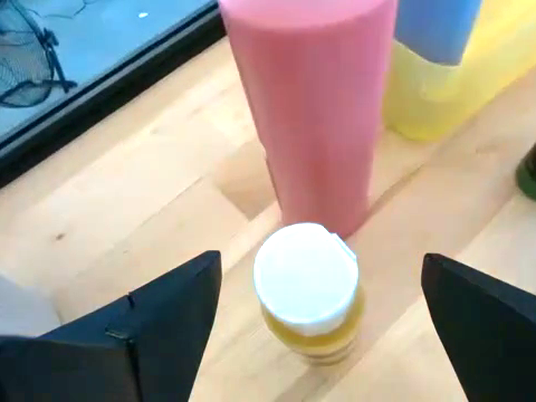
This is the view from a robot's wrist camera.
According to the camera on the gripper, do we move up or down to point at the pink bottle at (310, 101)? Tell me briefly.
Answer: Looks like up.
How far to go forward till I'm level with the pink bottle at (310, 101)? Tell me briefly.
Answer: Looks like 0.013 m.
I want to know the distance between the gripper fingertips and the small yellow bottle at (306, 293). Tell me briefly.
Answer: 0.020 m in a straight line.
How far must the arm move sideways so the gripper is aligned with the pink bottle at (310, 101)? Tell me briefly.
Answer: 0.003 m left or so.
